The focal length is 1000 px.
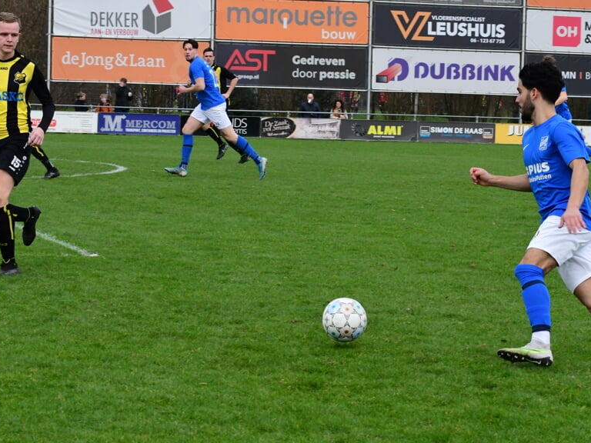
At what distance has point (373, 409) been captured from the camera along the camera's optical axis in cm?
462

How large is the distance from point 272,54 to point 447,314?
1028 inches

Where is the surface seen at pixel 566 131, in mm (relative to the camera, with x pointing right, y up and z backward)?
(1471, 486, -5370)

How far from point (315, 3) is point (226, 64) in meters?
3.52

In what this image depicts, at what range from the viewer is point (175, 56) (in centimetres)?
3185

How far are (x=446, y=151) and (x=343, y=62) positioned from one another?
7.69 metres

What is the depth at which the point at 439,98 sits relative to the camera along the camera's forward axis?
1713 inches

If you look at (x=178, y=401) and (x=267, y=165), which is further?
(x=267, y=165)

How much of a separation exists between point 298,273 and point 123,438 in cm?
407

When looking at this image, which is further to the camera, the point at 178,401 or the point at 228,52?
the point at 228,52

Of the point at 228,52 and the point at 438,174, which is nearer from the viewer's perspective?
the point at 438,174

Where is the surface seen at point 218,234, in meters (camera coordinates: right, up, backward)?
(-0.77, -0.14, -10.11)

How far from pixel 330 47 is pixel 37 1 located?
63.1ft

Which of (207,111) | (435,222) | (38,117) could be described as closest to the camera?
(435,222)

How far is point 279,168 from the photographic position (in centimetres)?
1804

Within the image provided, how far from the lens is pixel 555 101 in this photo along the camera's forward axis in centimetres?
549

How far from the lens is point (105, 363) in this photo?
17.6ft

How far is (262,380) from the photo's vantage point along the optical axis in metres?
5.11

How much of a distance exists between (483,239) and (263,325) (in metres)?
4.46

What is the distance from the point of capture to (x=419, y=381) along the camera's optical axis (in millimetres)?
5101

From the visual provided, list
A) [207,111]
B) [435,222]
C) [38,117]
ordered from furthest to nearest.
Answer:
[38,117] > [207,111] > [435,222]

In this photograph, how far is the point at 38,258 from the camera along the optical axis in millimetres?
8565

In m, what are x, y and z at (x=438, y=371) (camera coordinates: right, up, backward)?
(0.76, -0.80, -5.31)
